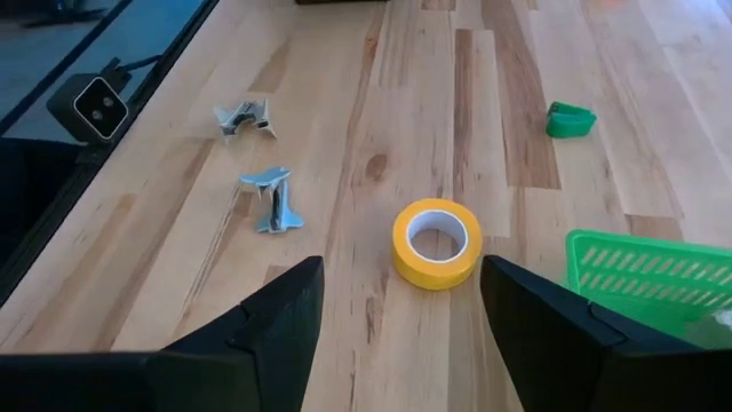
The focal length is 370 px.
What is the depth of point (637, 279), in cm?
22.8
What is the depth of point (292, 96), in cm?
38.3
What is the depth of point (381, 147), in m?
0.338
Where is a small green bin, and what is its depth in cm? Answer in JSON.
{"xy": [659, 280], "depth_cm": 22.4}
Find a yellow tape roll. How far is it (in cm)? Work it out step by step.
Pixel: (430, 213)
Edge pixels: (437, 199), (437, 288)
Apparent span = 288 - 199 = 89 px
Real span ~ 6.4 cm
Distance from the camera = focal length * real span / apparent span = 370 * 6.4 / 89 = 26.6 cm
